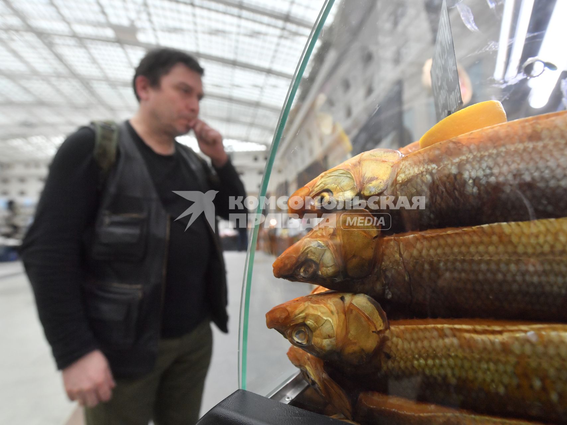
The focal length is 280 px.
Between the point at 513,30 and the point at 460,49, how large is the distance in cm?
7

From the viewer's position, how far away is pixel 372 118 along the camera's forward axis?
386 mm

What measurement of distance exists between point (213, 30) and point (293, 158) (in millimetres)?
5960

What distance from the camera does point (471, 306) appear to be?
0.79 ft

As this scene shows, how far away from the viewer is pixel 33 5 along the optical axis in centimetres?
423

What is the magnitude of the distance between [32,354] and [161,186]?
236 centimetres

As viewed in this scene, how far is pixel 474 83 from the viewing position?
481 millimetres

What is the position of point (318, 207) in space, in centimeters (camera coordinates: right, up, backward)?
(4, 1, -29)

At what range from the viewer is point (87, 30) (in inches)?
203

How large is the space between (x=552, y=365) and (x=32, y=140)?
43.2 ft

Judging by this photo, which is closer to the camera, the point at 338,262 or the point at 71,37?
the point at 338,262

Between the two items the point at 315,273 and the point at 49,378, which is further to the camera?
the point at 49,378

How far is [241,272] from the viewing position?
3.56 metres

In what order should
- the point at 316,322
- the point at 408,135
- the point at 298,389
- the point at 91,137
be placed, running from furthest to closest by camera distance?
the point at 91,137 → the point at 408,135 → the point at 298,389 → the point at 316,322

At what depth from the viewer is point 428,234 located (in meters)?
0.25

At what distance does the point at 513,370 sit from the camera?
0.21 meters

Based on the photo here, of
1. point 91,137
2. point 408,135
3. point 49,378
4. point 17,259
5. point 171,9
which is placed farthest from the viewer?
point 17,259

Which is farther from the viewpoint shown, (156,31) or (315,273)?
(156,31)

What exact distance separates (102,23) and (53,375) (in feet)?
17.9

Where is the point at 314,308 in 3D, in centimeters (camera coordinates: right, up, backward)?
(3, -9, -26)

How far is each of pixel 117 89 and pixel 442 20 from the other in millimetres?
9023

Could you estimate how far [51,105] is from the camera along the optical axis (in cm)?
775

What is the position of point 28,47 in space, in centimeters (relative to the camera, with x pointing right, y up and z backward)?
(-430, 279, -500)
